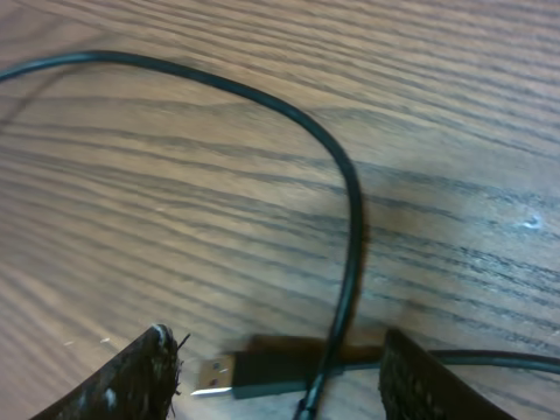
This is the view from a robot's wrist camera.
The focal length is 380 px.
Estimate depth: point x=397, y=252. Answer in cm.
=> Its depth is about 12.7cm.
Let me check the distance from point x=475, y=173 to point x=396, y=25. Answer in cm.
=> I get 6.1cm.
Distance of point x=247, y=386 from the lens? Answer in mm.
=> 127mm, roughly.
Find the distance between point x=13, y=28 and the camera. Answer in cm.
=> Point x=13, y=28 sits about 19.9cm away.
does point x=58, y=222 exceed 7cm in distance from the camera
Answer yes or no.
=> Yes
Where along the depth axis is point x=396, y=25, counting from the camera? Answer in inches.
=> Roughly 5.4in from the viewpoint.
